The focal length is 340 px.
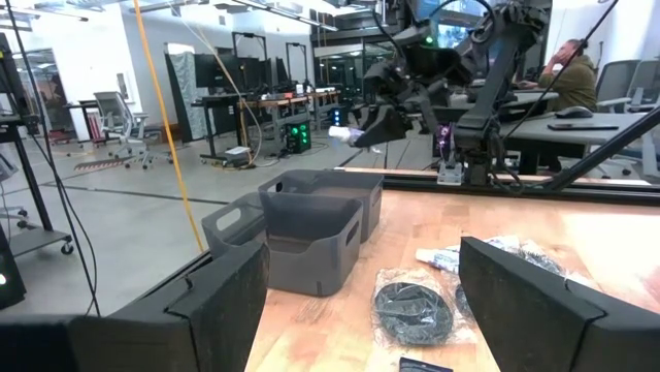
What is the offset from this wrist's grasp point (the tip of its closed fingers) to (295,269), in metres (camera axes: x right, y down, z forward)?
(-0.055, 0.076, 0.290)

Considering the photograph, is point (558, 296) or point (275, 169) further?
point (275, 169)

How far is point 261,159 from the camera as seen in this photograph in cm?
429.5

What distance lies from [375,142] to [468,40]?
0.288 meters

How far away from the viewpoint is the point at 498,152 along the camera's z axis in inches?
27.02

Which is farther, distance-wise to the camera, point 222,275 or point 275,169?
point 275,169

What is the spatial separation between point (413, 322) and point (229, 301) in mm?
310

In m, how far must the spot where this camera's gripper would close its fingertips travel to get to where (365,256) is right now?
0.397

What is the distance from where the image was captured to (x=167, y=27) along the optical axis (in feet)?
15.534

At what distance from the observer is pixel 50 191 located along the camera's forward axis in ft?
11.408

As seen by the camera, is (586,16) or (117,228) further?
(586,16)

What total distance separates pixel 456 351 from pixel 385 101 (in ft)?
1.238

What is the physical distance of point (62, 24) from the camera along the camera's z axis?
4467mm

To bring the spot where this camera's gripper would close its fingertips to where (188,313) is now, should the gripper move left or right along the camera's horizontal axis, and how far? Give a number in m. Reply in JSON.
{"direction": "left", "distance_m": 0.036}

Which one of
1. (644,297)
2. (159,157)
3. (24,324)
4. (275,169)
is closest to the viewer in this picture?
(24,324)

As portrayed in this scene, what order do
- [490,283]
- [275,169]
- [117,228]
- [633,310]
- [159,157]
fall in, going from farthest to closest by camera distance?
[159,157], [275,169], [117,228], [490,283], [633,310]

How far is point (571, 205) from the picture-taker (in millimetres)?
641

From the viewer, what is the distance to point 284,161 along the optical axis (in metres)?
4.091

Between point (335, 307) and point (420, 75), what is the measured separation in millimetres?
384

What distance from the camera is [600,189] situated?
2.287ft

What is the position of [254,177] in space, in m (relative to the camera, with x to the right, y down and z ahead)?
(-0.830, -0.132, 3.530)

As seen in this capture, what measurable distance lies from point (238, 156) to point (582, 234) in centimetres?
380.1

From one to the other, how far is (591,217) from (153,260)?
2186mm

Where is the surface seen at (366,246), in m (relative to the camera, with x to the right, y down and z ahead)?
(0.053, 0.089, 0.525)

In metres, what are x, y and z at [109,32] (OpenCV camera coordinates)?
(-3.121, -2.197, 4.622)

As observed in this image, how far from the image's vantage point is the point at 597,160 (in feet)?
2.232

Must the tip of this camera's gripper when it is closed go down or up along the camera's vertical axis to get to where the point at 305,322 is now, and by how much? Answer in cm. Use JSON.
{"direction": "down", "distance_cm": 12.7}
